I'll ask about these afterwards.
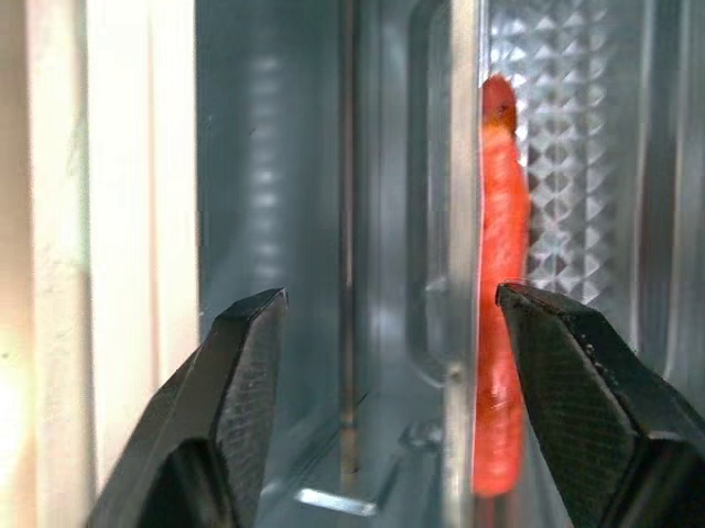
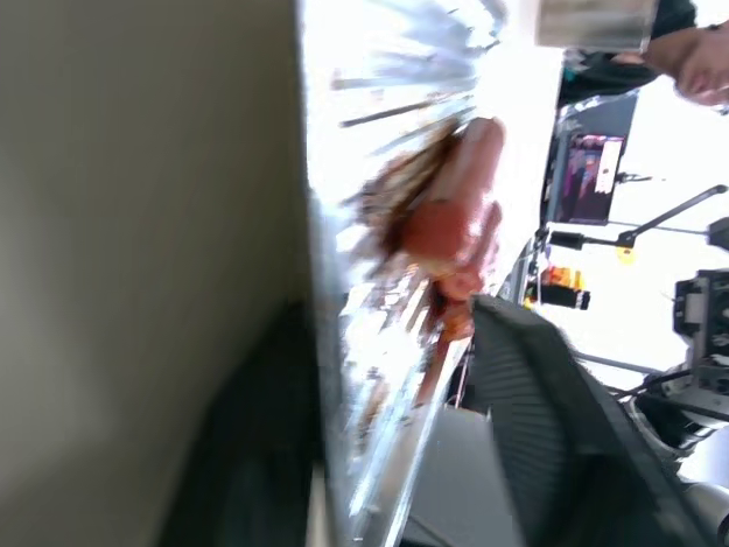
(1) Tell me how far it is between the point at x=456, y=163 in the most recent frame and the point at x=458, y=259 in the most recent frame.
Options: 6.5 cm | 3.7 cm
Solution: 3.7 cm
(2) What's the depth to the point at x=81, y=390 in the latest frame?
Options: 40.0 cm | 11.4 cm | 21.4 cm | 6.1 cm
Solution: 6.1 cm
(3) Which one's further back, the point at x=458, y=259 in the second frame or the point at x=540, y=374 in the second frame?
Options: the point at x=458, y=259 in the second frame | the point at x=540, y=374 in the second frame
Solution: the point at x=458, y=259 in the second frame
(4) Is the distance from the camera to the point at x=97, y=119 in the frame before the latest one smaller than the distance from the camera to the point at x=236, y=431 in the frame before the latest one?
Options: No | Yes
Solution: No
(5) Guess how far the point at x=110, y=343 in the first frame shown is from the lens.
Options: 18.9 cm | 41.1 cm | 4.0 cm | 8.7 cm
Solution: 8.7 cm
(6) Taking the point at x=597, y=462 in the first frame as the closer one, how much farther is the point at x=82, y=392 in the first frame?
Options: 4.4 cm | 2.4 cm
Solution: 2.4 cm
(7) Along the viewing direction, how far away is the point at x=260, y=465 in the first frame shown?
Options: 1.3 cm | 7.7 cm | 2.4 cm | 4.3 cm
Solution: 7.7 cm
